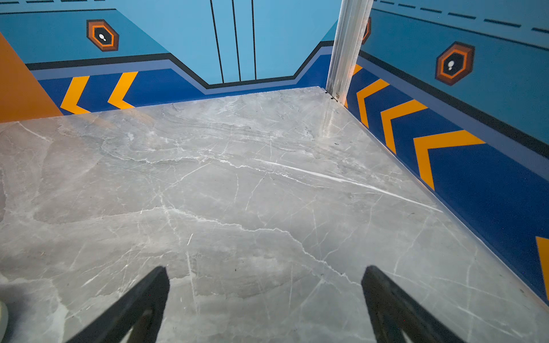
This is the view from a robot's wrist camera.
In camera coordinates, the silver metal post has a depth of 0.373 m.
